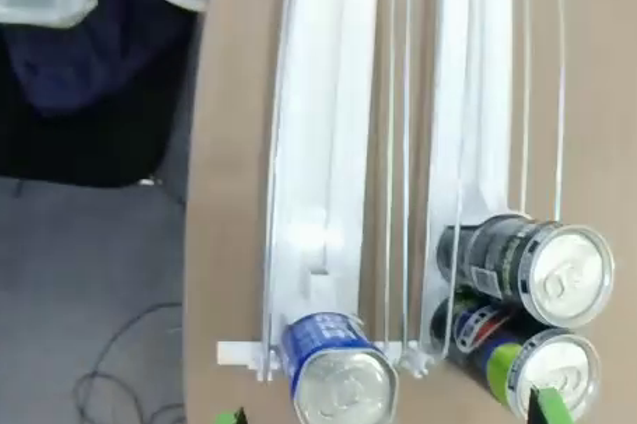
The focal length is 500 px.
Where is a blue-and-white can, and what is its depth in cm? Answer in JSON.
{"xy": [339, 381], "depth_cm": 23.3}
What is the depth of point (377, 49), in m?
0.356
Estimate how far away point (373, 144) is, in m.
0.365
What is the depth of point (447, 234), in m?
0.371
